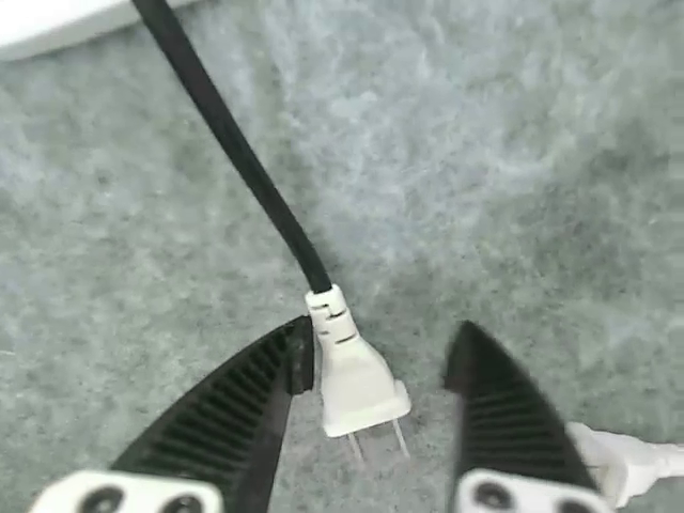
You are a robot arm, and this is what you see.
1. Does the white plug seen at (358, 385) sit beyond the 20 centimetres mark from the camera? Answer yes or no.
No
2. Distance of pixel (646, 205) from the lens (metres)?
0.124 metres
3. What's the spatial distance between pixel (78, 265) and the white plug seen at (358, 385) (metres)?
0.075 metres
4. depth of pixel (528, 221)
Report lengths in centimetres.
12.4 centimetres
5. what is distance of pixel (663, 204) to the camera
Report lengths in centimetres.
12.4 centimetres
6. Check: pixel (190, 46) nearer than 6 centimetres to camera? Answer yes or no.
No
